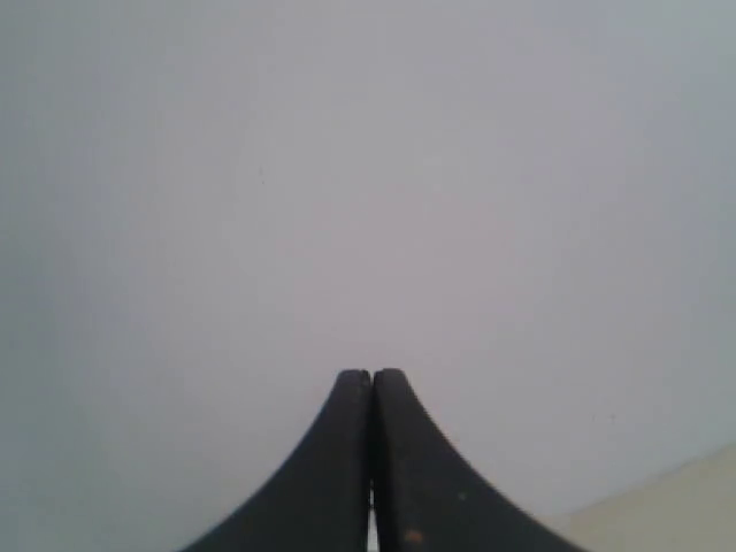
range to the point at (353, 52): 14 inches.
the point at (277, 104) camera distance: 14 inches.
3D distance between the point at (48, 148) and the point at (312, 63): 7 inches.
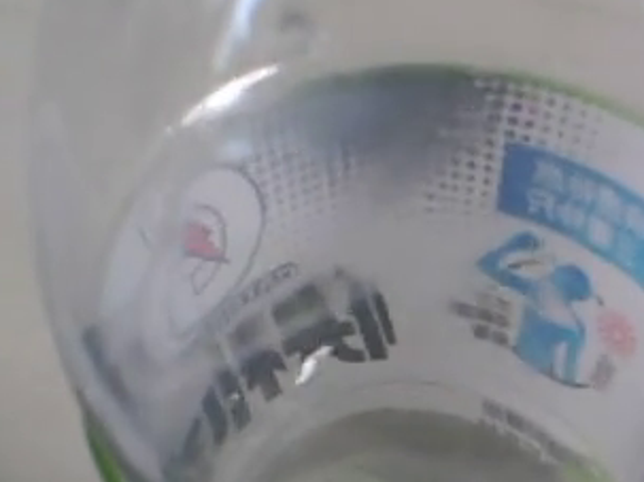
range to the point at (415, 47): 14 inches.
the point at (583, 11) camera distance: 14 inches.
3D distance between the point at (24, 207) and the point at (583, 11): 8 inches.
